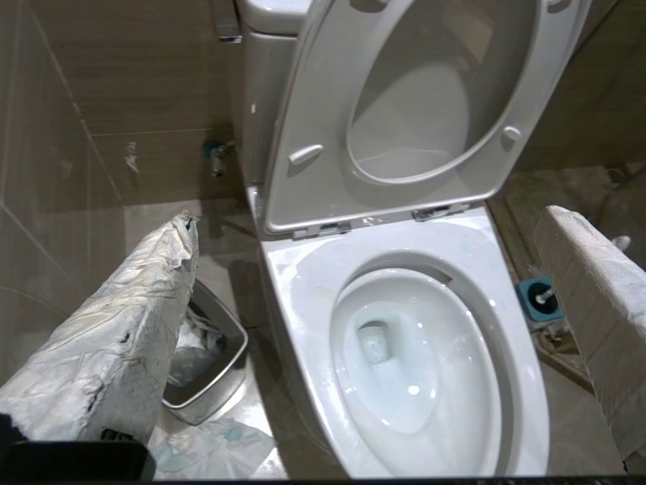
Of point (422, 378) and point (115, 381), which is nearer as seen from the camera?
point (115, 381)

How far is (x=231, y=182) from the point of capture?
117.8 centimetres

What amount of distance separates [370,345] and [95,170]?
68.3cm

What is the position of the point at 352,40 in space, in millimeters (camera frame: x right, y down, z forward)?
(30, -203, 440)

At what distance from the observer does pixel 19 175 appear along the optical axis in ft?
1.768

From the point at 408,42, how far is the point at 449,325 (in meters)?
0.508

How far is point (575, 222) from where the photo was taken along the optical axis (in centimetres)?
11.1

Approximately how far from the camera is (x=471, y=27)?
47.5cm

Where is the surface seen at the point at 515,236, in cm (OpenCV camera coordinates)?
(55.4, -1.8, 124.3)

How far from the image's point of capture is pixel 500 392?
702 mm

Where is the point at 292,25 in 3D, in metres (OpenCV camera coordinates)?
(-0.032, -0.225, 0.455)

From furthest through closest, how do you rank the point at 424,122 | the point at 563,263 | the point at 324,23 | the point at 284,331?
1. the point at 284,331
2. the point at 424,122
3. the point at 324,23
4. the point at 563,263

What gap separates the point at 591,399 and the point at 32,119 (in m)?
1.313

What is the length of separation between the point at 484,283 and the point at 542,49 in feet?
1.212

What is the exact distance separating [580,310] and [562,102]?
1185mm

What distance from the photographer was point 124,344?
78 millimetres

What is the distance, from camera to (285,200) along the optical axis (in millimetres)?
613

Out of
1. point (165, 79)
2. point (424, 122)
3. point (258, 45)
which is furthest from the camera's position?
point (165, 79)

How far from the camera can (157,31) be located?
2.464 ft

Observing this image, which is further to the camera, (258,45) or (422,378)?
(422,378)

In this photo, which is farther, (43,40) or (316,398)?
(43,40)

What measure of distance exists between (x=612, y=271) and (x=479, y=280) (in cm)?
66.9

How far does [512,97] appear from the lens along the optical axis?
0.554 meters
